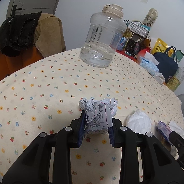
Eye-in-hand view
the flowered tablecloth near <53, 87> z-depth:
16.9 centimetres
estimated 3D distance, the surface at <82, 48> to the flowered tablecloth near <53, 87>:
17.2 centimetres
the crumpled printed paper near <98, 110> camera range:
9.8 centimetres
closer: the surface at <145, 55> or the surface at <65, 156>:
The surface at <65, 156>
